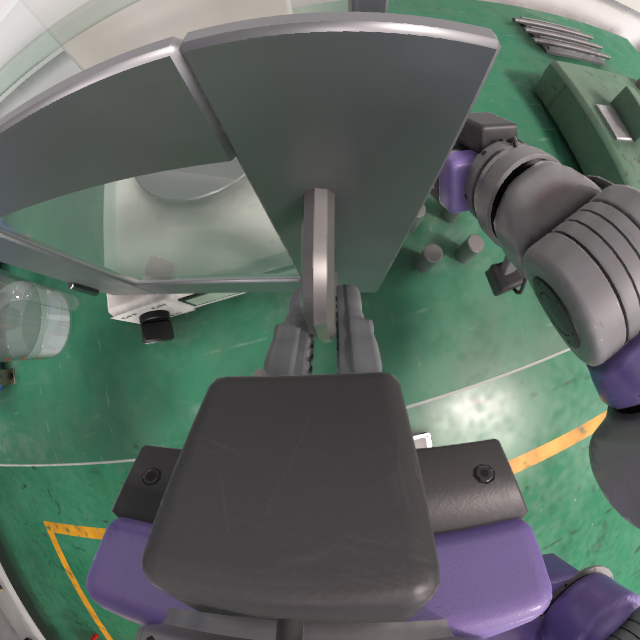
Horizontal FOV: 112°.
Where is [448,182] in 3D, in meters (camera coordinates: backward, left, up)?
(-0.186, -0.083, 0.088)

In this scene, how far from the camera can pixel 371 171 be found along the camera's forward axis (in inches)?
3.19

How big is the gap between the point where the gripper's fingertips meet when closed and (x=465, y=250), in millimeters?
212

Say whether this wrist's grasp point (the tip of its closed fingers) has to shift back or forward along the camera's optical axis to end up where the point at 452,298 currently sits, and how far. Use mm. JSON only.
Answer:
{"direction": "forward", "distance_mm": 168}

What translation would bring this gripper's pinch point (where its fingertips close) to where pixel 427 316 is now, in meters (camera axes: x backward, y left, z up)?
(-0.168, -0.112, -0.006)

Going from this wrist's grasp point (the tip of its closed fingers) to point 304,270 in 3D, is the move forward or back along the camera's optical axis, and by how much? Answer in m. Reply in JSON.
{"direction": "back", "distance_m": 0.076}

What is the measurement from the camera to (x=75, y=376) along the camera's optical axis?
357 mm

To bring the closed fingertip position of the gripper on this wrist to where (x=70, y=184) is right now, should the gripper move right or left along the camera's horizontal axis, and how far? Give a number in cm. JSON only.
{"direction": "left", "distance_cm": 8.1}

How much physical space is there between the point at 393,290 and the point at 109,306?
0.293 metres

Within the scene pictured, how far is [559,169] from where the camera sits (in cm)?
12.8

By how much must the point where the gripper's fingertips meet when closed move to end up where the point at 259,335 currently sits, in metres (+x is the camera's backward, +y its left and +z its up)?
(-0.177, 0.068, -0.027)

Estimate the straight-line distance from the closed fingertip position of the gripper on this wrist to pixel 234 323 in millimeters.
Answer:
205

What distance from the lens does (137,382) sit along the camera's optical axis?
350 millimetres

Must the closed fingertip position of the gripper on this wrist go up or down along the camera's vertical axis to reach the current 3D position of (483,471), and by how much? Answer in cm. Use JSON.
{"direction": "down", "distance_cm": 3.9}

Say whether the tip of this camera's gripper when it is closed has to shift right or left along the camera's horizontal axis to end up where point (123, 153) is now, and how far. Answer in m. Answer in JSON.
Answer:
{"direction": "left", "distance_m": 0.054}

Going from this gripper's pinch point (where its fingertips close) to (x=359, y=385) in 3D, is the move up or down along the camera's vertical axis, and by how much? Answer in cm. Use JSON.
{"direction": "down", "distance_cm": 2.0}

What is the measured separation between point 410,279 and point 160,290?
0.249m

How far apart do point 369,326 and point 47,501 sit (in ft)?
6.929

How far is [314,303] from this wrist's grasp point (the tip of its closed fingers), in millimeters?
75

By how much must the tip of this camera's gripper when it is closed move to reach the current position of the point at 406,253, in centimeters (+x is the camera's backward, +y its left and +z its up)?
(-17.6, -9.2, 6.3)
